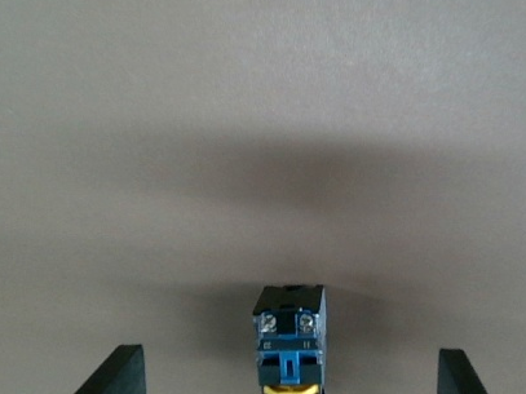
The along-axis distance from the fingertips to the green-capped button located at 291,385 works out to 2 inches.
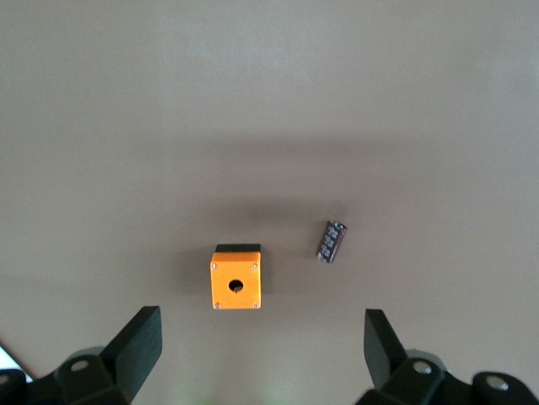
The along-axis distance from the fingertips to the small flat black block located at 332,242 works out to 15 inches.
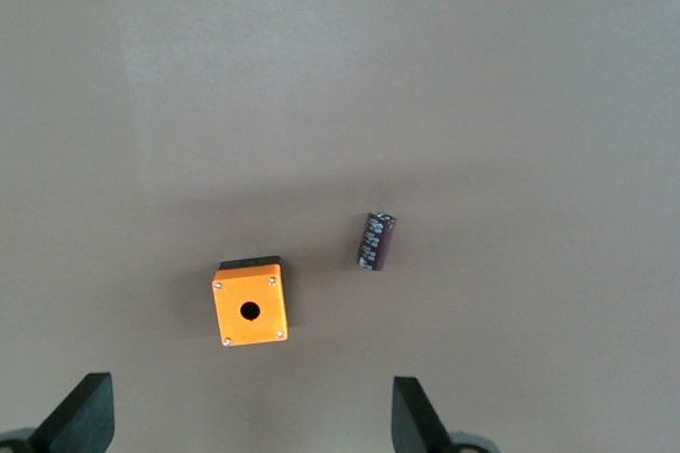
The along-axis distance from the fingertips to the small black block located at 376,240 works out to 15 inches.
